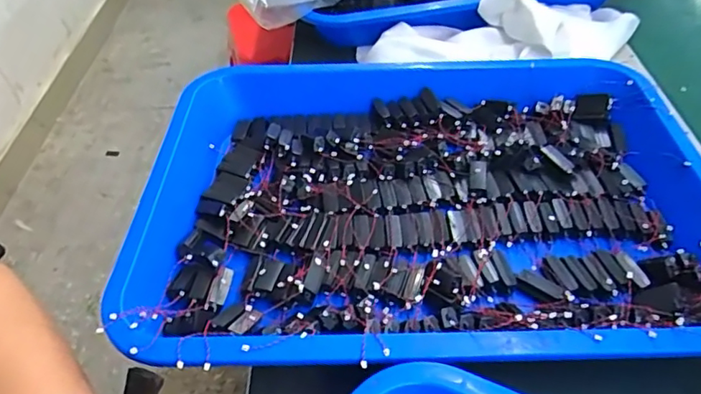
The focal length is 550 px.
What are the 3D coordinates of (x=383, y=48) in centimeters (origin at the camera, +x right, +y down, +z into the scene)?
(3.3, -14.4, 52.9)

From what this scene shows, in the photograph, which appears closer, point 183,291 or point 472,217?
point 183,291

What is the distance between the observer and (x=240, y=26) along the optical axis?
123.3 cm

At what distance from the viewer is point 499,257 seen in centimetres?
34.6

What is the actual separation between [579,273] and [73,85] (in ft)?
5.815

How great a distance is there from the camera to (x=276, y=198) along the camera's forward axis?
0.388 m

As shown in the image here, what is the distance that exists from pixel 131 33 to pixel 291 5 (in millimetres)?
1664

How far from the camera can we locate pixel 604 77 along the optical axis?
1.409 feet

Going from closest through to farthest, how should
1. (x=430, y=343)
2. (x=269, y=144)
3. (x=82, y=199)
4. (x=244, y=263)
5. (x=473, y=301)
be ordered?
(x=430, y=343), (x=473, y=301), (x=244, y=263), (x=269, y=144), (x=82, y=199)

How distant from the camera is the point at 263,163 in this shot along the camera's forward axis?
1.377 feet

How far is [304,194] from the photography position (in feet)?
1.265

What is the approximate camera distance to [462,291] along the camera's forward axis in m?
0.322

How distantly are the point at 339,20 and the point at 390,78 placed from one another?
0.354ft

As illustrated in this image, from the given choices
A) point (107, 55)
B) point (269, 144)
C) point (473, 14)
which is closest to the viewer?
point (269, 144)

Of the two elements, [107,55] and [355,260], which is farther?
[107,55]

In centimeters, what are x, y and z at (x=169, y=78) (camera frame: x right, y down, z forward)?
(-57.8, -38.0, 176.3)

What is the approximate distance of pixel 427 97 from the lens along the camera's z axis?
0.439 m

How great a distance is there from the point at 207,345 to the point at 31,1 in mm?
1635

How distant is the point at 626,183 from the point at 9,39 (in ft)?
5.140

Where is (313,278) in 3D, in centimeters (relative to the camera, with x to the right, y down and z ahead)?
(-2.2, 4.9, 33.0)

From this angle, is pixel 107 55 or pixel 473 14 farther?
pixel 107 55

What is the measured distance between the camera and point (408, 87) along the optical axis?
17.47 inches

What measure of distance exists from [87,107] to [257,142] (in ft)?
4.713
